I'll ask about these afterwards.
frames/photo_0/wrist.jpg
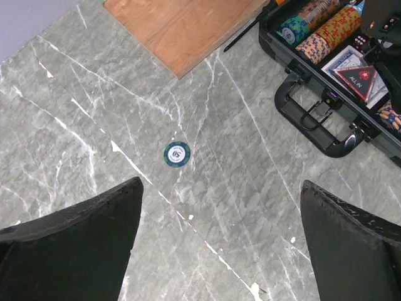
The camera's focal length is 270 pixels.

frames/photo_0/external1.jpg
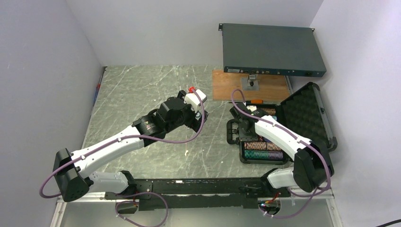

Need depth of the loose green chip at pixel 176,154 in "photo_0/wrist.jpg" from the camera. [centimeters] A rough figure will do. About 41 centimetres
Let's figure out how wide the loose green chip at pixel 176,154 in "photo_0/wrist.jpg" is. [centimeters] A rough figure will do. About 4 centimetres
